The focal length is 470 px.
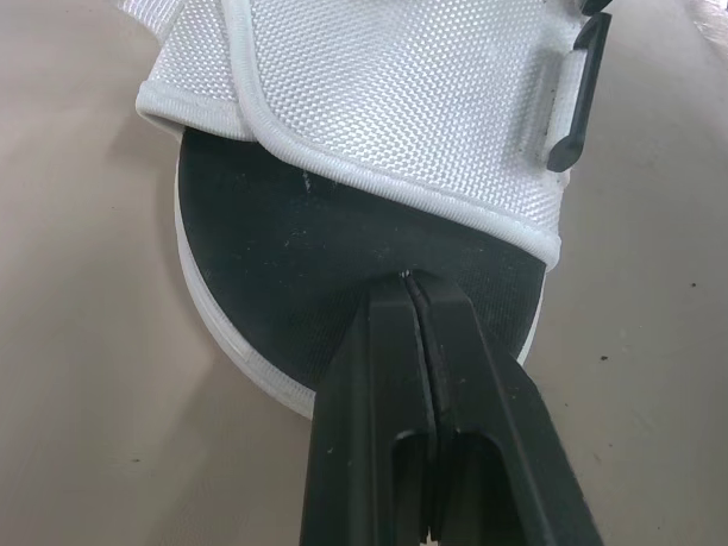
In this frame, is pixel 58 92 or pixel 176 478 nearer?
pixel 176 478

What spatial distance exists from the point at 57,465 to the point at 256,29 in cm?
10.3

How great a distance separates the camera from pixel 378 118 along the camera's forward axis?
106mm

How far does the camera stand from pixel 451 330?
6.7 centimetres

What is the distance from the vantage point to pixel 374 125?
105 millimetres

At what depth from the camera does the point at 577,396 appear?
115mm

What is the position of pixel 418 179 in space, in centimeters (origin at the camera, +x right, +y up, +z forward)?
(1.2, 2.1, 10.4)

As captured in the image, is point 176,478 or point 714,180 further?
point 714,180

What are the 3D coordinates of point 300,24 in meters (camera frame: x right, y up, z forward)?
(-0.015, 0.058, 0.107)

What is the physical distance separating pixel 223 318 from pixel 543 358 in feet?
0.26

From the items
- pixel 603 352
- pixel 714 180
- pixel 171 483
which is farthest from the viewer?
pixel 714 180

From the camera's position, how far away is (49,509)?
91 mm

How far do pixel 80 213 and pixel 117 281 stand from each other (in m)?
0.02

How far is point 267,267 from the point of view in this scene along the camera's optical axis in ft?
0.33

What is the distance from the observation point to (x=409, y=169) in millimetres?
105

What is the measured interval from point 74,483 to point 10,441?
1.7 centimetres

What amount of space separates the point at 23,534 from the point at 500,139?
131mm

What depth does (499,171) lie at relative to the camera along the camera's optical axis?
0.365ft

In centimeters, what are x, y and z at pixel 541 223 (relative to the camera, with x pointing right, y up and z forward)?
(4.3, 1.2, 11.3)

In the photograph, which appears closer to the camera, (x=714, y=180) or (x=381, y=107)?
(x=381, y=107)

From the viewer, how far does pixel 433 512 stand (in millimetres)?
62

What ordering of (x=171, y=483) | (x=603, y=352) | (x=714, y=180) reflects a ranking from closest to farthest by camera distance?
1. (x=171, y=483)
2. (x=603, y=352)
3. (x=714, y=180)

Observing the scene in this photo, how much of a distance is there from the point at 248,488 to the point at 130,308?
0.171 feet
